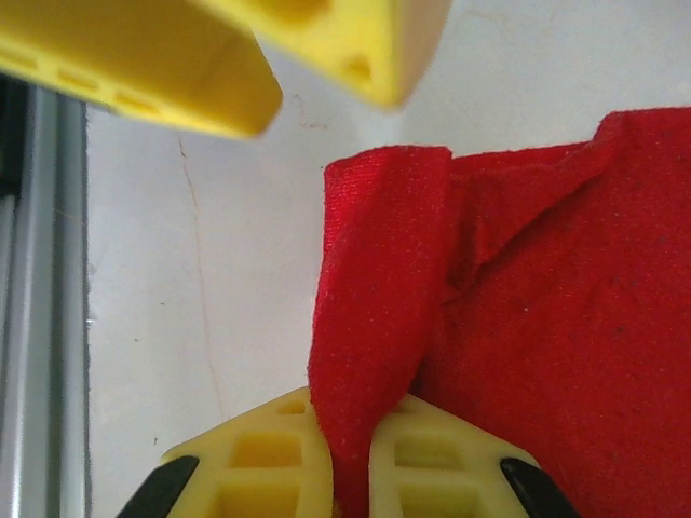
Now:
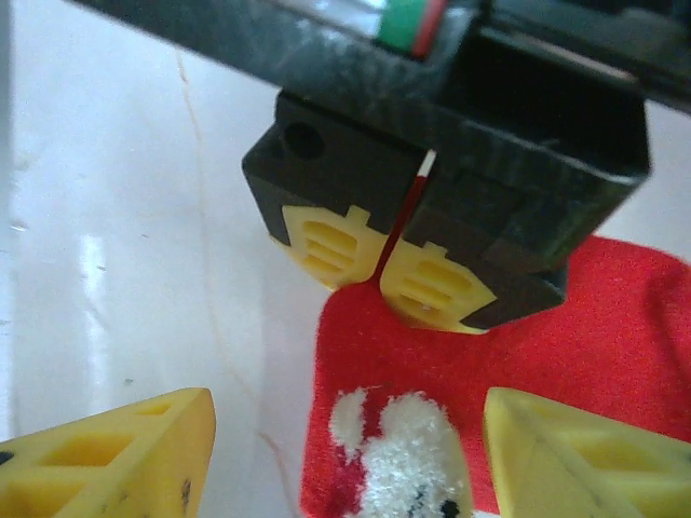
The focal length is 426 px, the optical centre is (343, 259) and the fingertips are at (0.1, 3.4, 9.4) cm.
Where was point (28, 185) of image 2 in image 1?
[96, 285]
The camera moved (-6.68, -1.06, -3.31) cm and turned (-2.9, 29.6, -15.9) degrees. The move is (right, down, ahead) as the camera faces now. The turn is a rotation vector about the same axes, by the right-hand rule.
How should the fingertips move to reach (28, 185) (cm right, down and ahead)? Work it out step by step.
Same point in image 1: (96, 285)
Lens distortion: small
Corrected for the turn = (96, 285) rotated by (2.9, -29.6, 15.9) degrees = (-375, 110)
Parallax in x = -375 − 28 = -403 px
Pixels from centre = -375 − 343 = -718 px
Depth = (focal length × move right − pixels from centre × move ahead) / parallax = (426 × (-6.68) − (-718) × (-3.31)) / (-403) = (-2845.68 − 2376.58) / (-403) = -5222.26 / (-403) = 13.0 cm
Right of the camera = (x − centre x) × depth / focal length = (28 − 343) × 13.0 / 426 = -9.6 cm
Down from the camera = (y − centre y) × depth / focal length = (185 − 259) × 13.0 / 426 = -2.3 cm
From the fingertips = (right, down, depth) − fingertips = (-9.6, -2.3, 13.0) − (0.1, 3.4, 9.4) = (-9.7, -5.7, 3.6) cm
Between the fingers? no
